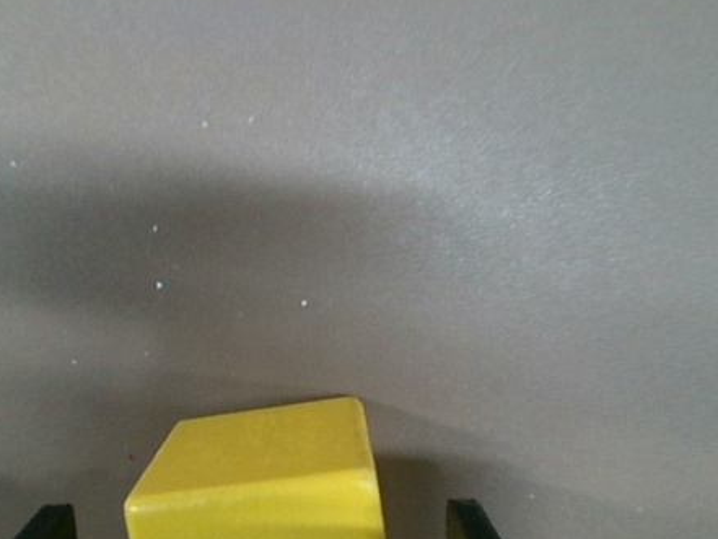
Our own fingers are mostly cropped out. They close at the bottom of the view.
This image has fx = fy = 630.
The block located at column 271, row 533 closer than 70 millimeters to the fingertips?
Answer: Yes
